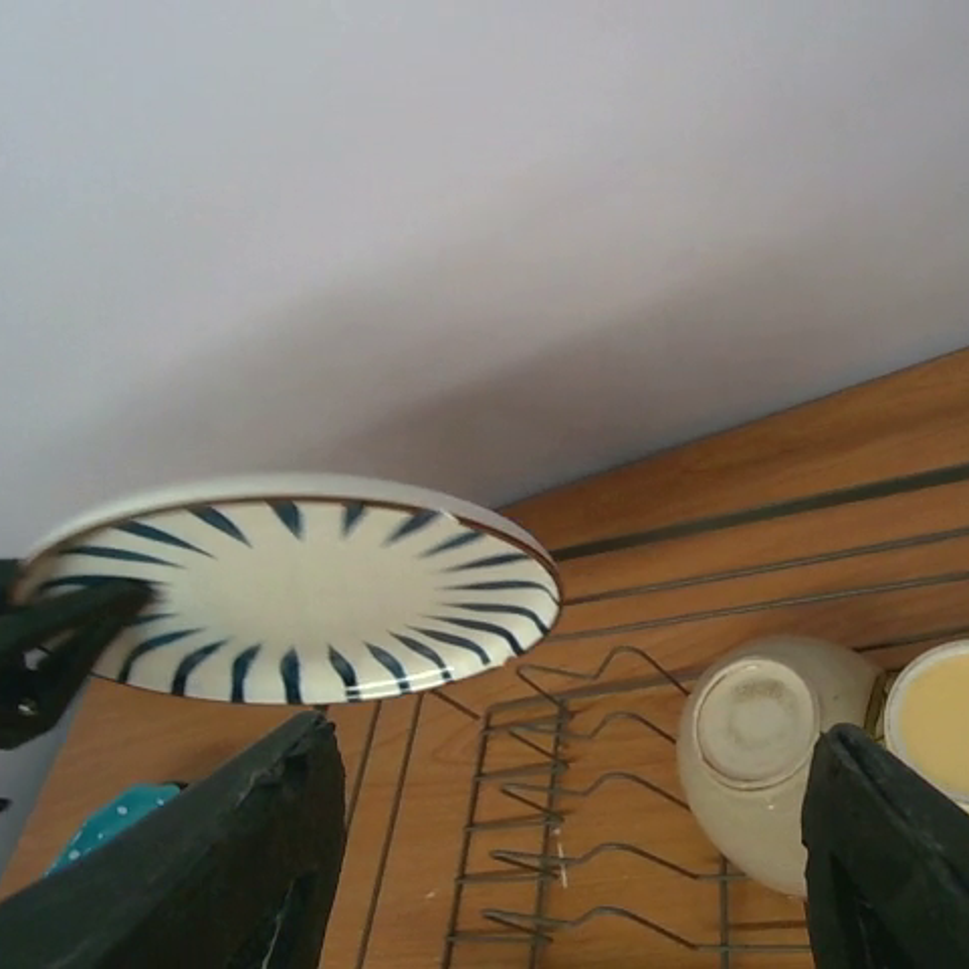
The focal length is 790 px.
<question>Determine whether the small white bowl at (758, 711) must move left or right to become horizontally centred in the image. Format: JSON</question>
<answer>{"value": "left"}</answer>
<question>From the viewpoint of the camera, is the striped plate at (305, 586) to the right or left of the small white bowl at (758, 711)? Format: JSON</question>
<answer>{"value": "left"}</answer>
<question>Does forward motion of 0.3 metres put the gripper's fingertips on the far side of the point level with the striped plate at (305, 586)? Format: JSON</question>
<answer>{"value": true}</answer>
